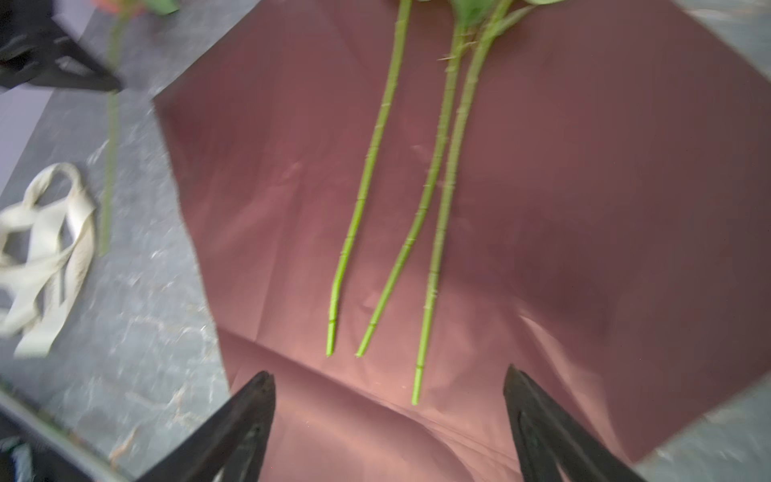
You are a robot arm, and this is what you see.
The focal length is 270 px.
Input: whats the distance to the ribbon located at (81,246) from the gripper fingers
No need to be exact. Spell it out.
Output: Forty-five centimetres
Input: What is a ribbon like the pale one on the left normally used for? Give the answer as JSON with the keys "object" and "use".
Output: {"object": "ribbon", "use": "tying and decorating gifts or bouquets"}
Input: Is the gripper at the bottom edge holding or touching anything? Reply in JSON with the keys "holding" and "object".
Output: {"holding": false, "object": null}
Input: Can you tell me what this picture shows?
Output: Several green stems lie on a sheet of dark reddish-brown paper on a grey surface, with a pale looped ribbon to the left and dark gripper fingers at the bottom edge.
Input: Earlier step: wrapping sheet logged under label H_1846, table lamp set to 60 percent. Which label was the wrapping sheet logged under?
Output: The wrapping sheet was logged under label H_1846.
